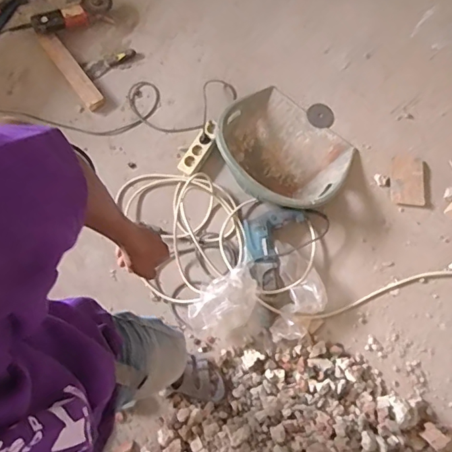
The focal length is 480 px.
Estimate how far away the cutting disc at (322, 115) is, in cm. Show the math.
Endpoints: (306, 115), (334, 115)
Real size ≈ 9.5 cm
Size in the image = 334 - 306 = 28 px
Distance from the camera = focal length × real size / size in the image = 480 × 9.5 / 28 = 162.9 cm
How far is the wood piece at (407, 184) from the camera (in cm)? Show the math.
Endpoints: (407, 155), (407, 206)
Real size ≈ 17.0 cm
Size in the image = 206 - 155 = 51 px
Distance from the camera = focal length × real size / size in the image = 480 × 17.0 / 51 = 160.0 cm
